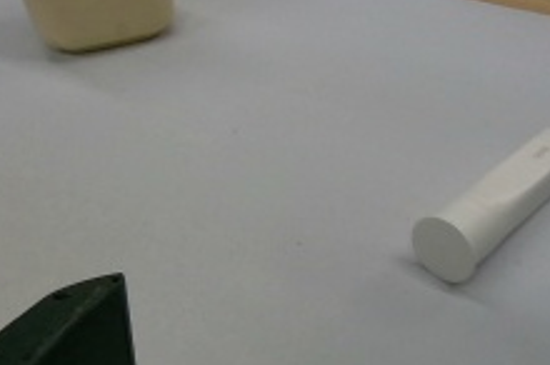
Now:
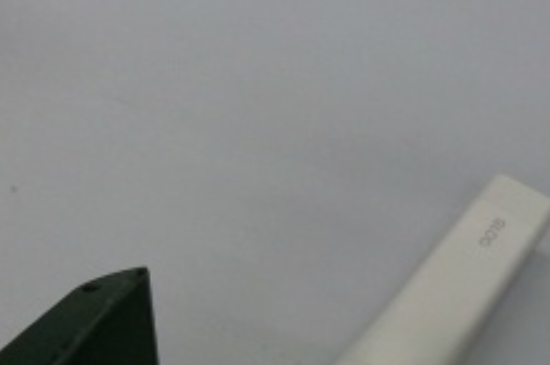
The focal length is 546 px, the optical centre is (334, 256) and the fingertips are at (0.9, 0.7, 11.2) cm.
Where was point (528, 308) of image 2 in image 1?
out of view
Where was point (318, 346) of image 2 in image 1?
[433, 201]
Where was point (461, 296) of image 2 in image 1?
[522, 178]
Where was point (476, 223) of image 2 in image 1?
[531, 148]
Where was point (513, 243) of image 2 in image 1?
out of view
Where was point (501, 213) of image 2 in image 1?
[547, 144]
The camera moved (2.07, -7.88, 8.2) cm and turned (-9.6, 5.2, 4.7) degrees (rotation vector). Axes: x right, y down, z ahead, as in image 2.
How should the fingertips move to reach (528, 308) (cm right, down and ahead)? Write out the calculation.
Match in image 1: out of view, so can't triangulate
Depth ≈ 14.6 cm
Right of the camera = (x - centre x) × depth / focal length = (528 - 334) × 14.6 / 546 = 5.2 cm
Down from the camera = (y - centre y) × depth / focal length = (308 - 256) × 14.6 / 546 = 1.4 cm
From the fingertips = (right, down, depth) - fingertips = (5.2, 1.4, 14.6) - (0.9, 0.7, 11.2) = (4.3, 0.7, 3.4) cm
Would the fingertips close on that exact spot? no
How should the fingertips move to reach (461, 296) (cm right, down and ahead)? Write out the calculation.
Match in image 1: (522, 178)
Lens distortion: small
Without the rotation = (522, 178) rotated by (9.6, -5.2, -4.7) degrees = (464, 71)
Disparity in y = 71 - 296 = -225 px
Pixels from centre = 71 - 256 = -185 px
Depth = (focal length × move down - pixels from centre × move ahead) / disparity = (546 × (-7.88) - (-185) × 8.2) / (-225) = (-4302.48 - (-1517)) / (-225) = -2785.48 / (-225) = 12.4 cm
Right of the camera = (x - centre x) × depth / focal length = (461 - 334) × 12.4 / 546 = 2.9 cm
Down from the camera = (y - centre y) × depth / focal length = (296 - 256) × 12.4 / 546 = 0.9 cm
From the fingertips = (right, down, depth) - fingertips = (2.9, 0.9, 12.4) - (0.9, 0.7, 11.2) = (2.0, 0.2, 1.2) cm
Would the fingertips close on that exact spot? maybe
